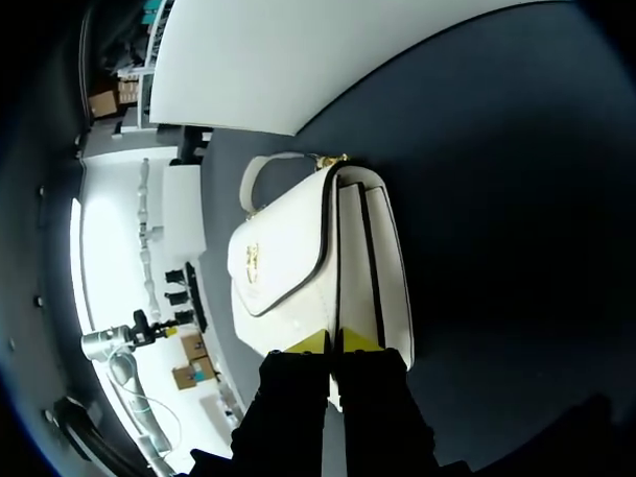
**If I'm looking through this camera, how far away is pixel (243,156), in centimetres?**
33.9

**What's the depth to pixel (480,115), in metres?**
0.082

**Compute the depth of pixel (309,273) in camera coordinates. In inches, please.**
4.8

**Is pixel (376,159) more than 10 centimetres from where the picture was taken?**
Yes.

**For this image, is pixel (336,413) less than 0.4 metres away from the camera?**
Yes.

